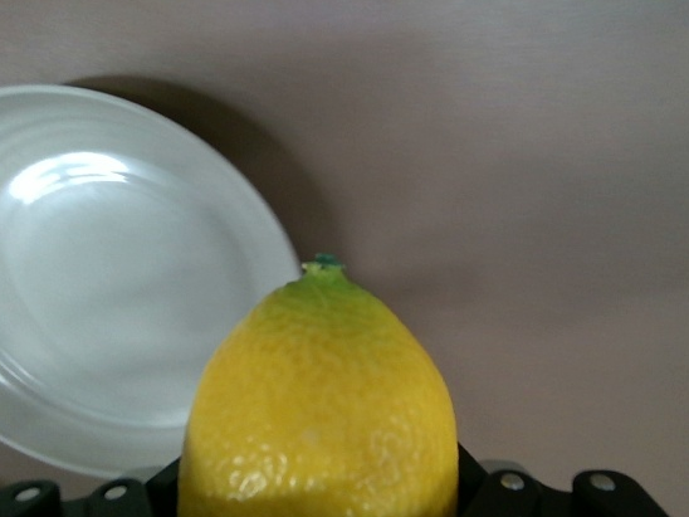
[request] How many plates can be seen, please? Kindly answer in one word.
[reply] One
[request] Compute the depth of the lemon at [321, 425] in camera coordinates.
[reply] approximately 3.9 inches
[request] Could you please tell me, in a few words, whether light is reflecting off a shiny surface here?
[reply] Yes, it is.
[request] Estimate the camera's range to the spot at pixel [181, 347].
[reply] approximately 9.6 inches
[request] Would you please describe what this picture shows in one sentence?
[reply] A yellow lemon with a greenish stem end is held up close by a black gripper, with a shiny white plate on a plain, brownish-grey surface behind it.
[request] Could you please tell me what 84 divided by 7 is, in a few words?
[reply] It is 12.
